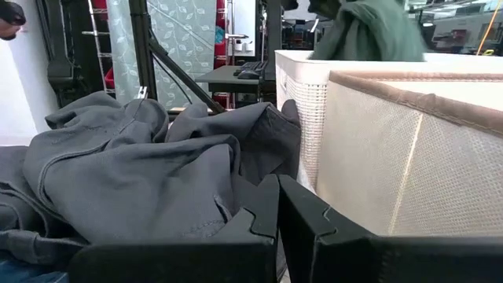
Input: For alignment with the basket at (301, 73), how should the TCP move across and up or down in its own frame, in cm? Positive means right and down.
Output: 4.2, -2.9
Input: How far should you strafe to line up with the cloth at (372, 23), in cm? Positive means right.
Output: 14.2
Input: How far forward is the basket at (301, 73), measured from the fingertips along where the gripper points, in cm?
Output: 18.6
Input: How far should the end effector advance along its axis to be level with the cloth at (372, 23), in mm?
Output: 259
